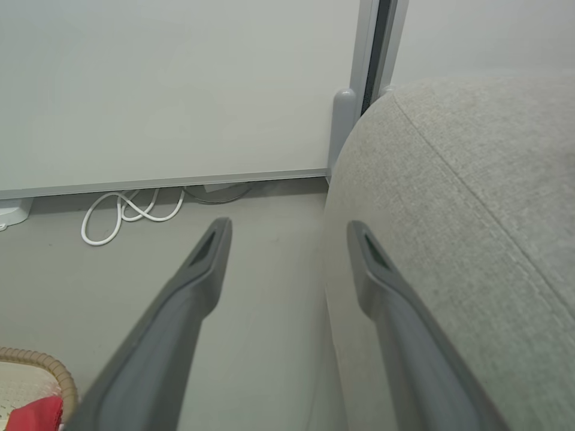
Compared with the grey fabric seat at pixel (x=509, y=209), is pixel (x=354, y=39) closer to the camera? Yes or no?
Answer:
no
